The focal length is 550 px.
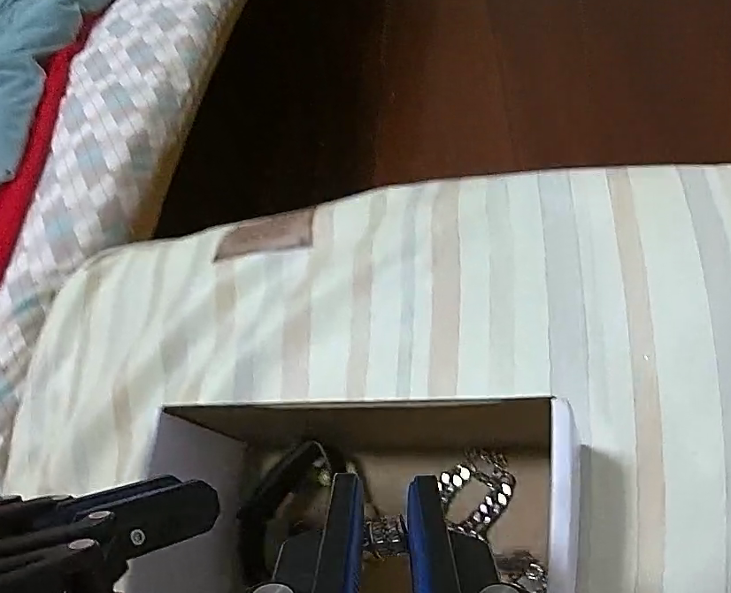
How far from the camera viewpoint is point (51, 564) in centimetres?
10.0

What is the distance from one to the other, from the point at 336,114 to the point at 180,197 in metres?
0.405

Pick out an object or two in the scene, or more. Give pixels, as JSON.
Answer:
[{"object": "thin silver chain", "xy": [386, 535]}]

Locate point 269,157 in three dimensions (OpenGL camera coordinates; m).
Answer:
(-0.206, 0.300, -1.136)

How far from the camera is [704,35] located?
2.704 feet

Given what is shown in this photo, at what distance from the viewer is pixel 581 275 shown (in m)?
0.250

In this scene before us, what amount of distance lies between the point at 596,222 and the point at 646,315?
0.056m

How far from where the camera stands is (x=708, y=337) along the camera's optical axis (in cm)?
20.7

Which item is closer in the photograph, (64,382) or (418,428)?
(418,428)

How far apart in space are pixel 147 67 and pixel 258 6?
1.144 m

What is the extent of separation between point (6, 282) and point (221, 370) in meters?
0.322

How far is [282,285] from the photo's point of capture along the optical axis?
32.5 centimetres

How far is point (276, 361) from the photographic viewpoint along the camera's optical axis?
302mm

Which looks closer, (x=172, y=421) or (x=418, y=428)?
(x=418, y=428)

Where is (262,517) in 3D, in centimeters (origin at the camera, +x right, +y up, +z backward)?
(-5.1, -10.6, -24.6)

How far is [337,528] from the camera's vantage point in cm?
9.6

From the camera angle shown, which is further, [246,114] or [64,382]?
[246,114]

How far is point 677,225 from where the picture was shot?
0.235m
